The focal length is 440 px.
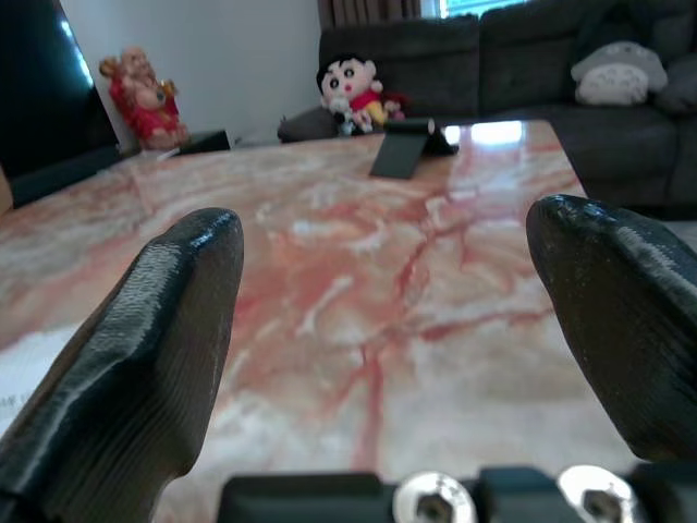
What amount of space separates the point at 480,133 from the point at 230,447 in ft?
1.95

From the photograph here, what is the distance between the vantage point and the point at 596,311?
7.7 cm

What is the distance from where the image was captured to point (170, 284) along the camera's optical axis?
64 mm

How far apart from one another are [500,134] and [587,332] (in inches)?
25.11

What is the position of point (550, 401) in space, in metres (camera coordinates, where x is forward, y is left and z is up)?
(0.220, -0.103, -0.072)

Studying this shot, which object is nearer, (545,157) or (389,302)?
(389,302)

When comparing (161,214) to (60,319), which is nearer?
(60,319)

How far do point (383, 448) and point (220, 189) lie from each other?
0.53 meters

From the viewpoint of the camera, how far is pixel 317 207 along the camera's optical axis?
0.52 m

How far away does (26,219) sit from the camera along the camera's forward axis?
71.6 cm

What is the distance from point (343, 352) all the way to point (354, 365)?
0.01m

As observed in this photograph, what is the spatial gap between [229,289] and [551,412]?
18.9 centimetres

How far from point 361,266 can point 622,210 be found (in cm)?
29.9

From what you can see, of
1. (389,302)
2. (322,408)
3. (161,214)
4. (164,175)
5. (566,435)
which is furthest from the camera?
(164,175)

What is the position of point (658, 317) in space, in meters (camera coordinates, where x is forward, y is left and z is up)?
(0.062, -0.044, -0.008)

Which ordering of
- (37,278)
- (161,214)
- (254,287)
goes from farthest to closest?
(161,214), (37,278), (254,287)

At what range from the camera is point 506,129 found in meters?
0.68

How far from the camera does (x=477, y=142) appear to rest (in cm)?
63.7

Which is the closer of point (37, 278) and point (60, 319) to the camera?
point (60, 319)

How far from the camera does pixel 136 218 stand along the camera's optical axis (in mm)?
610

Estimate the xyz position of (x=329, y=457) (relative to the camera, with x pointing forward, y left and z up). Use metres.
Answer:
(0.214, 0.007, -0.096)

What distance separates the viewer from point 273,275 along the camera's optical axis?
38.9 centimetres

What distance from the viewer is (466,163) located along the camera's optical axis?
22.09 inches
